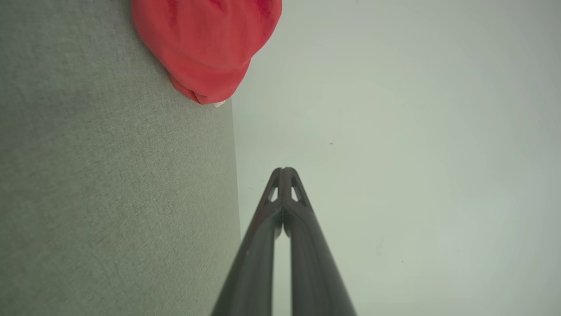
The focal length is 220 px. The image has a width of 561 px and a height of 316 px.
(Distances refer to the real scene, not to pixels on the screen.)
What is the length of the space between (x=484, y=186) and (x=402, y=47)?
0.481m

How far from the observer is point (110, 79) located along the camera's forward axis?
12.5 cm

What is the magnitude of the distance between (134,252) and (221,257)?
20.6cm

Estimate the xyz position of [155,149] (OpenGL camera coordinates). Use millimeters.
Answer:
(-97, 2, -168)

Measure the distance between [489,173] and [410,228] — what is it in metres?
0.277

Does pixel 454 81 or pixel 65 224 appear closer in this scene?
pixel 65 224

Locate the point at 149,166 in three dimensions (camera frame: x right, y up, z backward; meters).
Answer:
(-0.099, -0.012, -0.163)

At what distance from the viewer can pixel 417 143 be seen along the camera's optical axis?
562 millimetres

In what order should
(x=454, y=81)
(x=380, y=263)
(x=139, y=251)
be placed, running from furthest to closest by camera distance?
(x=380, y=263) > (x=454, y=81) > (x=139, y=251)

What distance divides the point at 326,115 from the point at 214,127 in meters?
0.363

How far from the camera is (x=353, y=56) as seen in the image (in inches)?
19.29

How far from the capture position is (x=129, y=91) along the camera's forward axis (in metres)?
0.139

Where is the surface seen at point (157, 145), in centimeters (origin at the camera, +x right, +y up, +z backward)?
(-9.6, 0.5, -16.9)

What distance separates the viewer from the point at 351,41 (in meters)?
0.477

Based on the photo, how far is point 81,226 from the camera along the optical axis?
118 millimetres

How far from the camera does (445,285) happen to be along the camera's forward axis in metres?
0.799

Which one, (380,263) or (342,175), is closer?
(342,175)

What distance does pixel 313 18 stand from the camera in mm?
466

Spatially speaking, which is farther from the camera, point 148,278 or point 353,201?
point 353,201

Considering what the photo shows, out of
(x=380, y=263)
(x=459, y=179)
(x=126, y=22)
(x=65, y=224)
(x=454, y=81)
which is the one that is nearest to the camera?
(x=65, y=224)

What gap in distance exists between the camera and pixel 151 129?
162 mm

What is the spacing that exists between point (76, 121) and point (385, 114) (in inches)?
22.73

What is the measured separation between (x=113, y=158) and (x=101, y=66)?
2.19 inches
